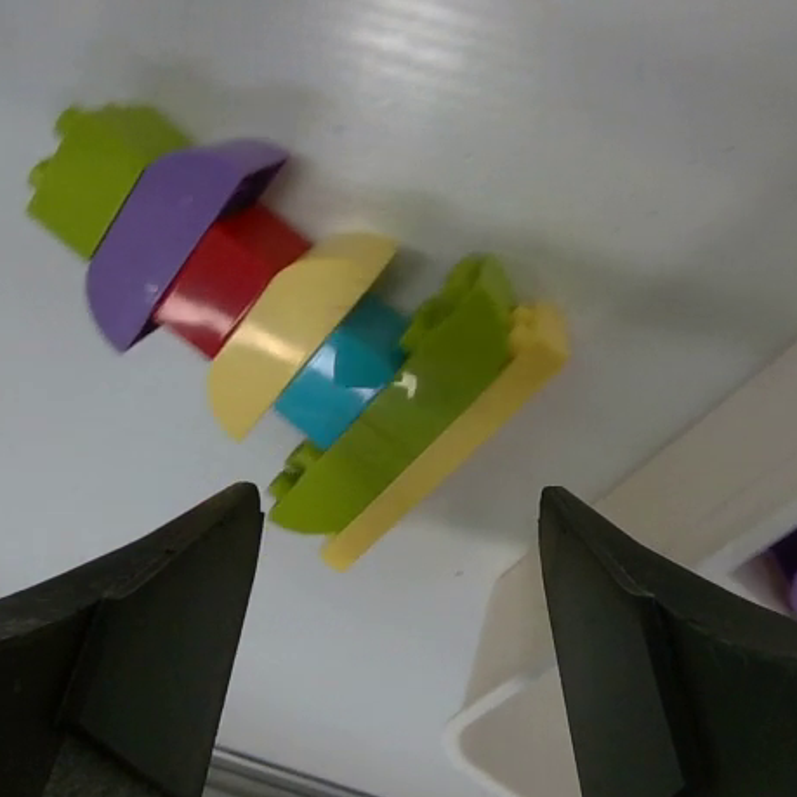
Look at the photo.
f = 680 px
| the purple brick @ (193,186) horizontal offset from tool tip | left: 0.048 m |
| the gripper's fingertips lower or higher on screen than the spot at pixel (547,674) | higher |
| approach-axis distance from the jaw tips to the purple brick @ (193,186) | 0.060 m |
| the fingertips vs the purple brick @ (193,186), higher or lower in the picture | lower |
